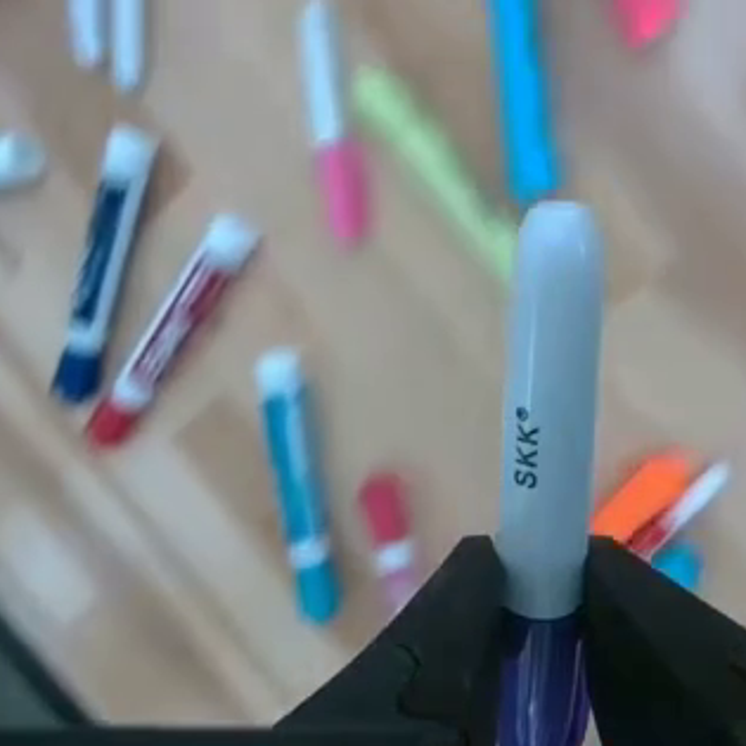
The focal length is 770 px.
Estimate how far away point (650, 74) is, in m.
0.278
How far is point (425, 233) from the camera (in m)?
0.306
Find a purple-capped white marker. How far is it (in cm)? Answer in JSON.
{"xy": [560, 259], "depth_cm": 8.2}
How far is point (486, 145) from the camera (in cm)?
29.3
